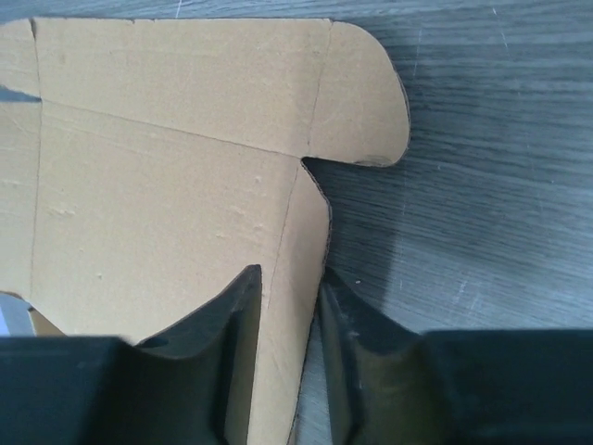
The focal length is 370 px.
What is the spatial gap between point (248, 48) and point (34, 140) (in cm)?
23.8

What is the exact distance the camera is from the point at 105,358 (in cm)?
3.4

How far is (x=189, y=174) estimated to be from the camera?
21.3 centimetres

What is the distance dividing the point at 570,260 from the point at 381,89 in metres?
0.098

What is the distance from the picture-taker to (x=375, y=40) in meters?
0.149

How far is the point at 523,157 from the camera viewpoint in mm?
134

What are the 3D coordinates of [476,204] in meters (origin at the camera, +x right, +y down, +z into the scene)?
(0.076, -0.009, 0.149)

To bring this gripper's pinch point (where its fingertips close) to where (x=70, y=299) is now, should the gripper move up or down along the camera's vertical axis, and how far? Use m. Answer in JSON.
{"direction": "down", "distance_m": 0.043}

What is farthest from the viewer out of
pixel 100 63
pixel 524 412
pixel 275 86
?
pixel 100 63

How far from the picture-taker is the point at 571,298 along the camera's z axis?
0.139m

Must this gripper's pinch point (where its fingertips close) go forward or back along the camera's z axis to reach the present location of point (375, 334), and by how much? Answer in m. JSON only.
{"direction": "back", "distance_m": 0.071}

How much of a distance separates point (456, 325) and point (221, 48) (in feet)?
0.586

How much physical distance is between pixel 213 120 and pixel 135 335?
0.168m

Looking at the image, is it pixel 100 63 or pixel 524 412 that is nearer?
pixel 524 412

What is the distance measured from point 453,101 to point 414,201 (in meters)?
0.044

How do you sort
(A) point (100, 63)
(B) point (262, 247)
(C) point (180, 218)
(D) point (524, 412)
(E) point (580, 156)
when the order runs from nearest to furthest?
(D) point (524, 412), (E) point (580, 156), (B) point (262, 247), (C) point (180, 218), (A) point (100, 63)

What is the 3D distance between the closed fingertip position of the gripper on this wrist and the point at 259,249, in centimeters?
4.6

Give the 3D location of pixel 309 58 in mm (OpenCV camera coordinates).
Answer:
(8, -74, 159)

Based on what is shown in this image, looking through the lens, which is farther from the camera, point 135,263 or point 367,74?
point 135,263

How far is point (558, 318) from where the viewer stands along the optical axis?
14.4 cm

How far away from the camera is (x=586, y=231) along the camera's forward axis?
0.426 feet

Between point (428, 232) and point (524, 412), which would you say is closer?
point (524, 412)

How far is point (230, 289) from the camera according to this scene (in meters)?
0.113

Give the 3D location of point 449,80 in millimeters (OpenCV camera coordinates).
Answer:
(62, -57, 140)

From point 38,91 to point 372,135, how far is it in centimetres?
28.6

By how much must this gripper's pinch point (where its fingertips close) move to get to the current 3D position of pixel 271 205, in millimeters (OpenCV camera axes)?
(-8, -29, 35)

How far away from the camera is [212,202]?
0.206 metres
